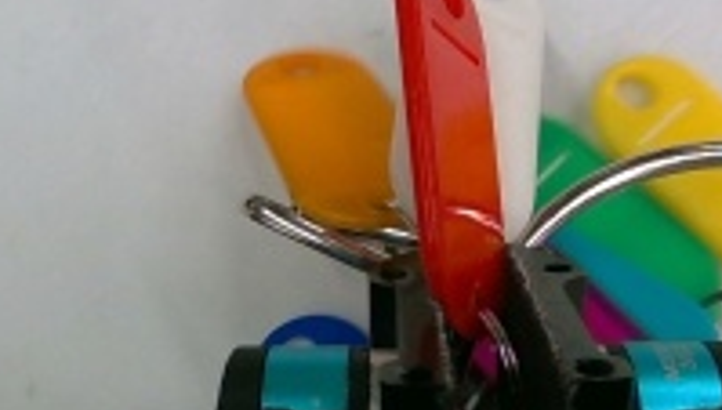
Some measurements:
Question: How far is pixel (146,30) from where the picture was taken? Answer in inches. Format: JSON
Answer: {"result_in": 5.9}

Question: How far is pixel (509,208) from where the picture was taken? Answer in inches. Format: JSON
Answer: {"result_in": 3.8}

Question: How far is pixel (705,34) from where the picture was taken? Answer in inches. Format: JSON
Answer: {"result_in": 5.4}

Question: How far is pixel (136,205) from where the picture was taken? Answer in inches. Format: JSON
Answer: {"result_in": 5.6}

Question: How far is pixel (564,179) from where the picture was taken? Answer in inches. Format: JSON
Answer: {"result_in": 4.3}

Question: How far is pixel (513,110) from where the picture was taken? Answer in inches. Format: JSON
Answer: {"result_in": 4.0}

